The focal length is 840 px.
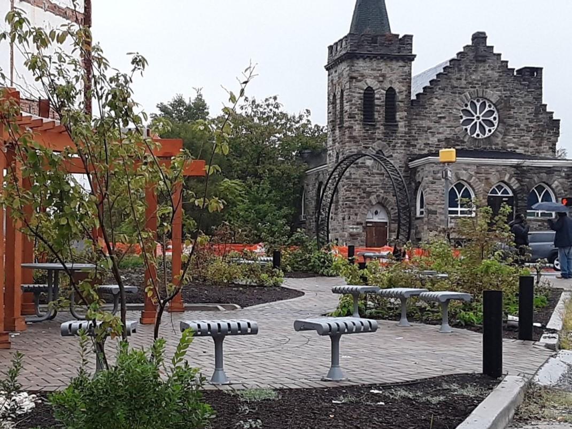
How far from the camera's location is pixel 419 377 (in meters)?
7.62

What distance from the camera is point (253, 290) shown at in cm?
1725

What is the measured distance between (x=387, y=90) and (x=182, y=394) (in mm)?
37731

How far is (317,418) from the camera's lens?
5.89 metres

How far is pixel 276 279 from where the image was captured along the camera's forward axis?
18.6 meters

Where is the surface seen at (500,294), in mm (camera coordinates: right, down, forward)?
(1962, 735, 7719)

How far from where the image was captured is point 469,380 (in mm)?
7418

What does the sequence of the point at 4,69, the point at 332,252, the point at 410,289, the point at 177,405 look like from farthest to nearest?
1. the point at 332,252
2. the point at 4,69
3. the point at 410,289
4. the point at 177,405

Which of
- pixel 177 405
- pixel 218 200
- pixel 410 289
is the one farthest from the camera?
pixel 410 289

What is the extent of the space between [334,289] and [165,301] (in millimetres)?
6849

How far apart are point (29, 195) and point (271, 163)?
141 ft

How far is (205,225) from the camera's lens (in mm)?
40875

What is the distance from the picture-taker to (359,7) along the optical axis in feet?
143

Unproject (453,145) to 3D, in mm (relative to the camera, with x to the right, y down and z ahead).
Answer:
(8331, -3466, 42000)

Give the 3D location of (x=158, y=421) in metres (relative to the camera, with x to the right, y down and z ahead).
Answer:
(-0.70, 1.14, 4.63)

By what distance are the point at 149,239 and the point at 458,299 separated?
655 centimetres

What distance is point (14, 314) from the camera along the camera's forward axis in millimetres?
10438

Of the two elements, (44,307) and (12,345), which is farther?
(44,307)

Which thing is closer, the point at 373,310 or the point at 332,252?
the point at 373,310

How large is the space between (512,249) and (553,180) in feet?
90.9

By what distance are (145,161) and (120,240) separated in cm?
70

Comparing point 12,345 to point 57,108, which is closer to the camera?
point 57,108

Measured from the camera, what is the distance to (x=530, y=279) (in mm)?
10047
